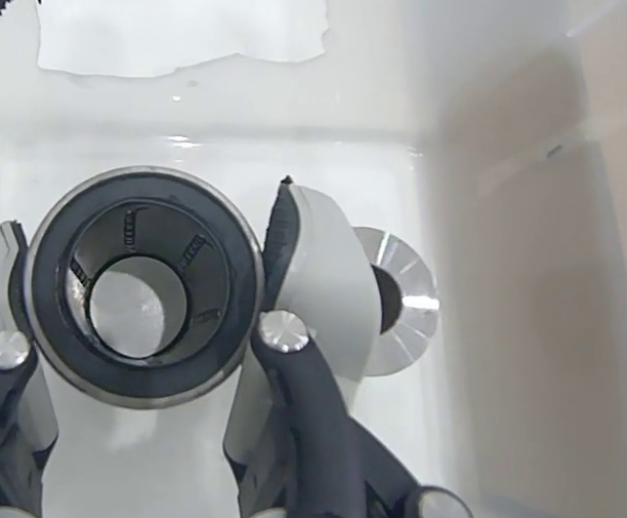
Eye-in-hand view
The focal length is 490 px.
Query: Guess how far the surface at column 590, row 489 is from the lens. Use a full sentence.
Result: Seen from the camera, the surface at column 590, row 489 lies at a depth of 0.145 m.
Query: Which is closer: the surface at column 278, row 335, the surface at column 181, row 444? Use a full sentence.
Result: For the surface at column 278, row 335 versus the surface at column 181, row 444, closer to the camera is the surface at column 278, row 335.
Query: Please report the distance between the lens and the surface at column 470, row 490. Use a full sentence.
Result: From where the picture was taken, the surface at column 470, row 490 is about 0.184 m away.
Query: Is the distance from the camera to the surface at column 89, row 507 smaller than the distance from the camera to the surface at column 324, row 277?
Result: no
